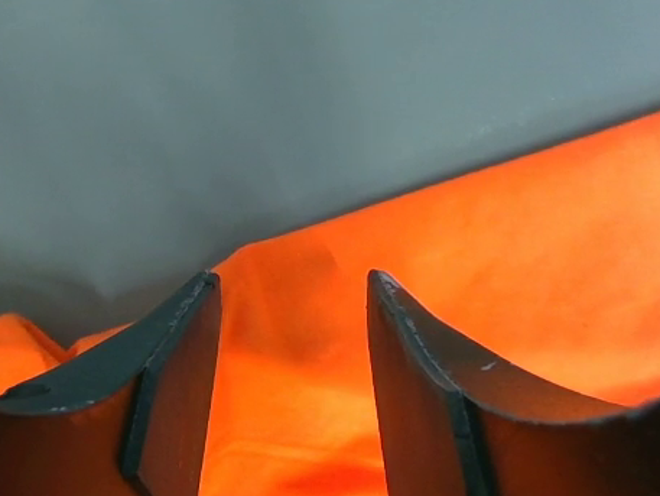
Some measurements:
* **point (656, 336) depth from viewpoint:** 19.0 cm
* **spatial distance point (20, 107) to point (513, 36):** 14.7 cm
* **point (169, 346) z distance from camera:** 9.4 cm
